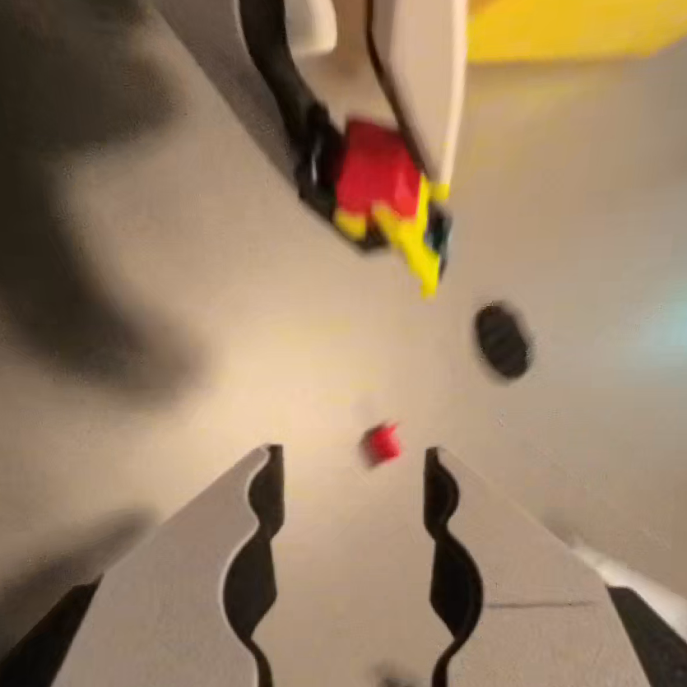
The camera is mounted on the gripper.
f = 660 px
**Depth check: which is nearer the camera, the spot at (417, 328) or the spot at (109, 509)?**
spot at (109, 509)

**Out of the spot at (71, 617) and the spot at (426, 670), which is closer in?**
spot at (71, 617)

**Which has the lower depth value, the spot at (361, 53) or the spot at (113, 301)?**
spot at (113, 301)

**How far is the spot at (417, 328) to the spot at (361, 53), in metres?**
0.100

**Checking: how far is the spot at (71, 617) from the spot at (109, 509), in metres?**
0.071

